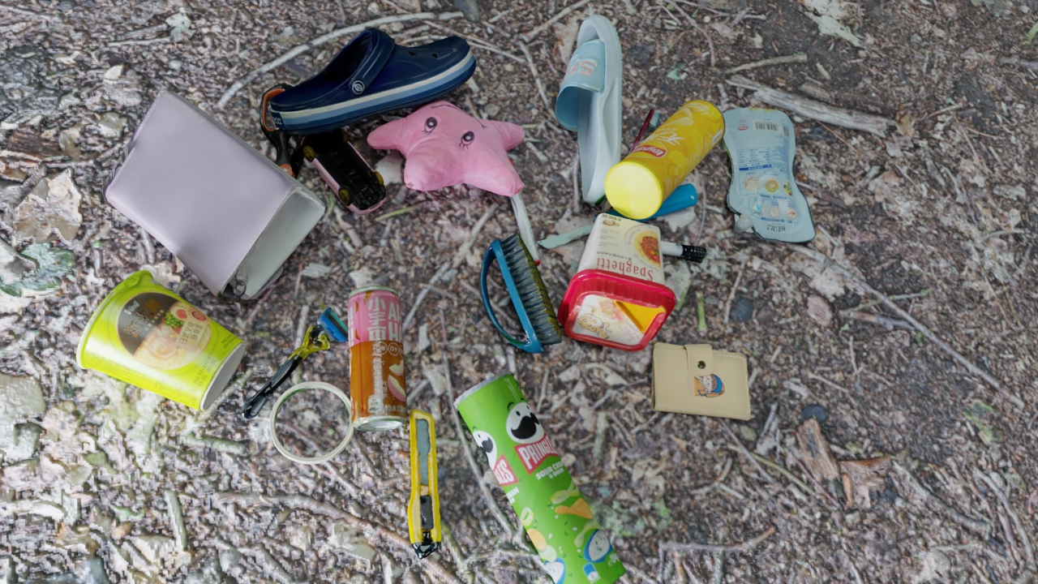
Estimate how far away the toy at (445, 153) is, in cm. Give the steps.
Edge pixels: (368, 135), (520, 144)
Real size parallel to the image plane ≈ 18.2 cm
Size in pixels = √((520 - 368)² + (144 - 135)²) = 152 px
Focal length ≈ 740 px
Depth = focal length · real size / size in pixels = 740 · 18.2 / 152 = 88.6 cm
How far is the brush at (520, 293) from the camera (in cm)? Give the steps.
Edge pixels: (495, 239), (540, 352)
Real size parallel to the image plane ≈ 13.9 cm
Size in pixels = √((540 - 495)² + (352 - 239)²) = 122 px
Depth = focal length · real size / size in pixels = 740 · 13.9 / 122 = 84.3 cm
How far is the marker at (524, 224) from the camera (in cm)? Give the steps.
Edge pixels: (515, 193), (537, 265)
Real size parallel to the image plane ≈ 9.2 cm
Size in pixels = √((537 - 515)² + (265 - 193)²) = 75 px
Depth = focal length · real size / size in pixels = 740 · 9.2 / 75 = 90.8 cm
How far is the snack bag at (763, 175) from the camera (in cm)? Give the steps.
Edge pixels: (749, 107), (776, 240)
Real size parallel to the image plane ≈ 17.9 cm
Size in pixels = √((776 - 749)² + (240 - 107)²) = 136 px
Depth = focal length · real size / size in pixels = 740 · 17.9 / 136 = 97.4 cm
